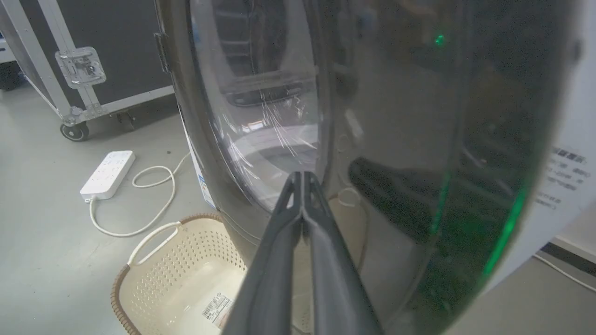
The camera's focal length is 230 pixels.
[request] is the camera less than 300 millimetres away from point (235, 258)
Return a boolean.
[reply] False
[request] I want to know how far point (175, 171) is from point (57, 297). Report lengths in mm.
[reply] 467
[request] please estimate depth for point (166, 123)
Report lengths in mm.
[reply] 1150
